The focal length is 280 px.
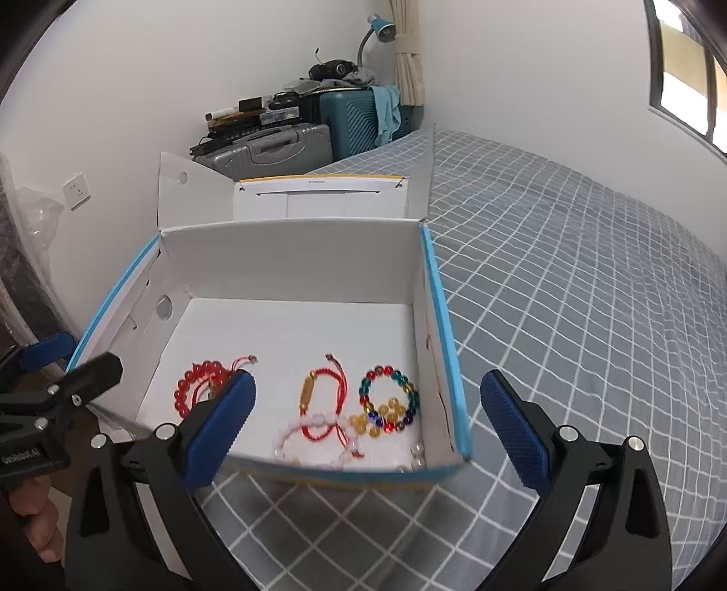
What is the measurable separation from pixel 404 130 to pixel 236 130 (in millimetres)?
724

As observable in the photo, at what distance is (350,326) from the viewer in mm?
329

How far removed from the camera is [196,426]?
0.215 feet

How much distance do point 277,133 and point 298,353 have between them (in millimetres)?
759

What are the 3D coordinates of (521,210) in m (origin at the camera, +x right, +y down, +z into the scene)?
(0.383, -0.218, 0.616)

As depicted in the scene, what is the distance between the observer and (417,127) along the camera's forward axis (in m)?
1.147

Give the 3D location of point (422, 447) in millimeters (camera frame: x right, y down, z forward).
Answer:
(46, 134, 219)

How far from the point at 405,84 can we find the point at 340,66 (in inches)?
11.08

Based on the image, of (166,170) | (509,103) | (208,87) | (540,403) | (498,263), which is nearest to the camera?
(540,403)

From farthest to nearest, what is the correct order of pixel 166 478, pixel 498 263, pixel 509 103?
pixel 509 103 → pixel 498 263 → pixel 166 478

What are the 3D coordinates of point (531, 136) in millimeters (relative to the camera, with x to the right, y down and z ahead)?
(626, -624, 829)

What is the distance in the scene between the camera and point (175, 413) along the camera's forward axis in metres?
0.235

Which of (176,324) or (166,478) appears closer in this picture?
(166,478)

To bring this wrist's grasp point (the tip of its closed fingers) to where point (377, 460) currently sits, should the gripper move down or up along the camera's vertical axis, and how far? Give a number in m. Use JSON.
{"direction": "down", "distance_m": 0.108}

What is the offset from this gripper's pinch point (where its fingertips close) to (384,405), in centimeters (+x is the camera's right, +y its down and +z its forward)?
(1.1, 6.8, 12.4)

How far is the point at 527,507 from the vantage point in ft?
0.546

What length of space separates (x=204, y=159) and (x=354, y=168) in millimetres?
465

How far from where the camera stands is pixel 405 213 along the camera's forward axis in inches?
19.51

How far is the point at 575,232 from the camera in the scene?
1.789ft

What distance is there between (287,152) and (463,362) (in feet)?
2.599

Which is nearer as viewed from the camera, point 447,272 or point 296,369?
point 296,369

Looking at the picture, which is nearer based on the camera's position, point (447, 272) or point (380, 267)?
point (380, 267)

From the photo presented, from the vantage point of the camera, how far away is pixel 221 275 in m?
0.331

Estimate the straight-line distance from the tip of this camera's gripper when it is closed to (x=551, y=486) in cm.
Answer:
9.5

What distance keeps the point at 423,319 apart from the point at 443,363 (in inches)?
3.75

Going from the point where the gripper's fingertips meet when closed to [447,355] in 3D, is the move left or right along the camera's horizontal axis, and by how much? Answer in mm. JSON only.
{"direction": "right", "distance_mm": 46}

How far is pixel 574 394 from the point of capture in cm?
24.6
